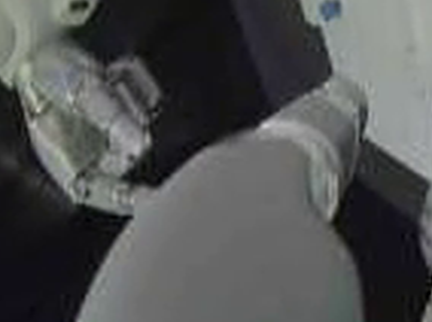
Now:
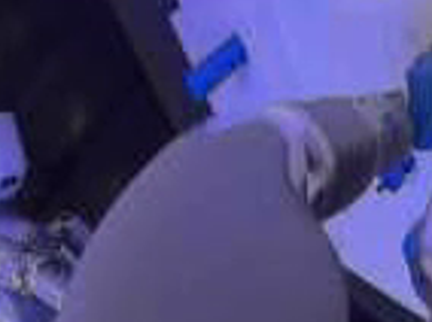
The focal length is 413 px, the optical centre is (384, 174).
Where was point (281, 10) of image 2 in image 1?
out of view
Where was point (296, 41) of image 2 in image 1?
out of view
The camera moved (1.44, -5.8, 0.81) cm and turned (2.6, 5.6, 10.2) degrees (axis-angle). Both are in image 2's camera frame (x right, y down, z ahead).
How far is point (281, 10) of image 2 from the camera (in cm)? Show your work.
Match in image 1: out of view, so can't triangulate
Depth by eye ≈ 19.9 cm
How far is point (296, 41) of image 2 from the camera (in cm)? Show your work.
Match in image 1: out of view, so can't triangulate
Depth by eye ≈ 20.3 cm
